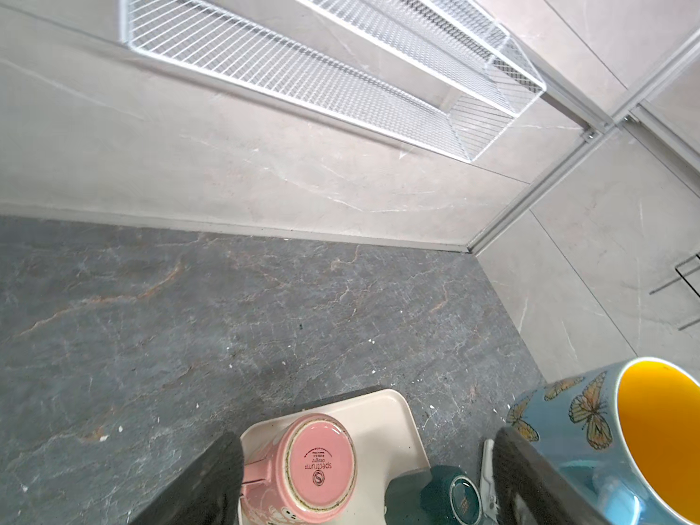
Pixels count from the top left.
Is it the green mug at pixel column 434, row 511 or the pink mug at pixel column 299, row 471 that's farther from the camera? -> green mug
In the real world, how long is the pink mug at pixel column 299, row 471? Measure in metres. A rough figure will do. Number only. -> 0.13
If I drew a straight line from the green mug at pixel column 434, row 511 to the pink mug at pixel column 299, row 471, how long would it be? Measure in metres. A rough figure will do. Number only. -> 0.17
